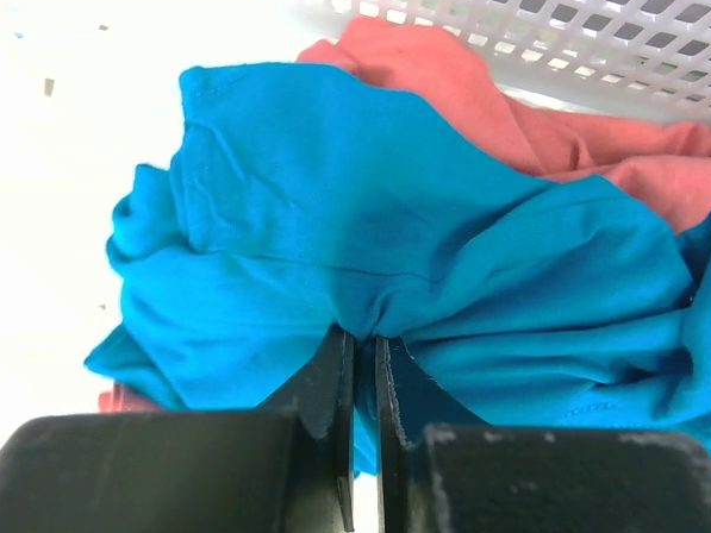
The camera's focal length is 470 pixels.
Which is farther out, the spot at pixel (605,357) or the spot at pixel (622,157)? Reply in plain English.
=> Looks like the spot at pixel (622,157).
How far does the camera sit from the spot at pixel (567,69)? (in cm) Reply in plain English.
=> Roughly 17.0 cm from the viewpoint.
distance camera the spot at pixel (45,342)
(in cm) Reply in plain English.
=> Depth: 24.1 cm.
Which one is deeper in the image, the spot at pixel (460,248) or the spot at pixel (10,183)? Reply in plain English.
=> the spot at pixel (10,183)
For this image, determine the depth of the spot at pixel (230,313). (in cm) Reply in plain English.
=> I'd say 15.0 cm.
